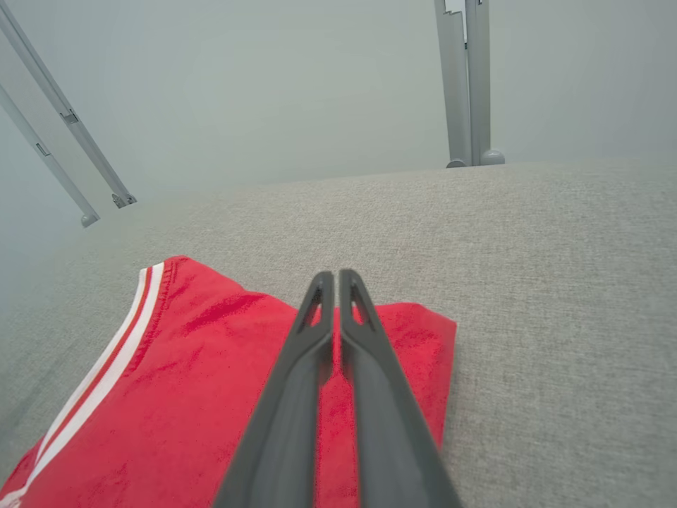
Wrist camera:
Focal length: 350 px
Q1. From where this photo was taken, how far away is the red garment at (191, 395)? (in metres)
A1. 0.170 m.

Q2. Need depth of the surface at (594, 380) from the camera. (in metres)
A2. 0.152 m.

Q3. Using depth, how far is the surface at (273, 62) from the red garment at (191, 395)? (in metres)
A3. 0.642 m.

